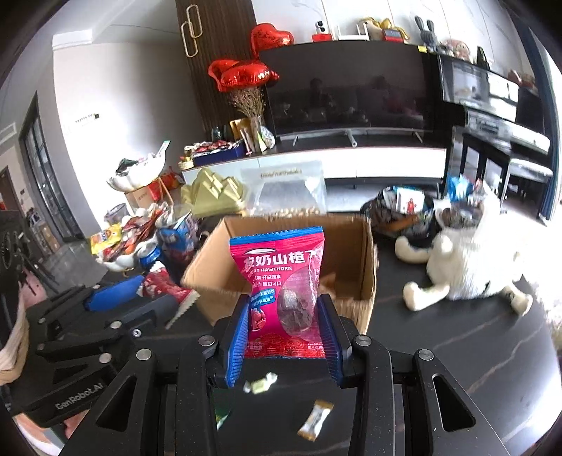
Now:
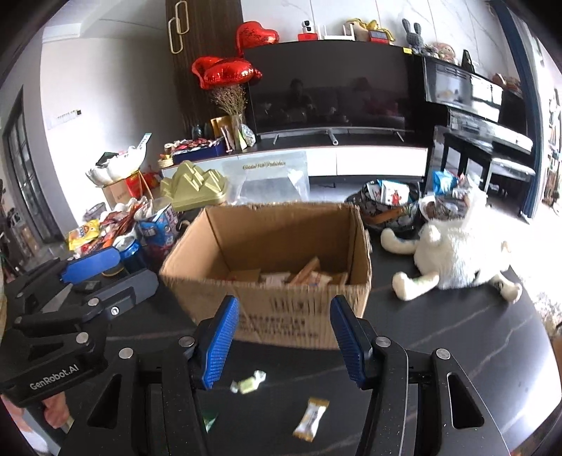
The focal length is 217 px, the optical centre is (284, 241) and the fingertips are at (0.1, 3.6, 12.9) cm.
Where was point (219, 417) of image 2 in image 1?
[231, 414]
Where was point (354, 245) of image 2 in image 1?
[365, 258]
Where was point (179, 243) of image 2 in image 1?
[199, 254]
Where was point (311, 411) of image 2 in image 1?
[316, 413]
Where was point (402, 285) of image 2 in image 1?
[411, 295]
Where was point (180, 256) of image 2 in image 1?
[199, 267]
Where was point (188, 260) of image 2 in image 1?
[208, 270]
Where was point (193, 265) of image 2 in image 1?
[213, 274]
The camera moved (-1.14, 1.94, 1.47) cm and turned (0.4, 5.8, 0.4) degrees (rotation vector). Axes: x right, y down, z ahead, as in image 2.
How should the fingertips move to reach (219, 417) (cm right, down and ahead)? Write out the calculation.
Match in image 1: (231, 414)
Lens distortion: too large to triangulate
Estimated depth ≈ 20.9 cm
Right of the camera ≈ -8.7 cm
Down from the camera ≈ 23.7 cm
From the fingertips = (right, down, depth) - fingertips = (-8.7, 23.7, 20.9) - (0.1, 3.6, 12.9) = (-8.8, 20.1, 8.0) cm
Is that point where the fingertips would close? no
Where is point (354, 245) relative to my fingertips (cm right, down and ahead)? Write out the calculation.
Match in image 1: (365, 258)
Lens distortion: too large to triangulate
Estimated depth ≈ 29.1 cm
Right of the camera ≈ 9.7 cm
Down from the camera ≈ 0.6 cm
From the fingertips = (right, down, depth) - fingertips = (9.7, 0.6, 29.1) - (0.1, 3.6, 12.9) = (9.6, -3.0, 16.2) cm
Is that point where the fingertips would close? no
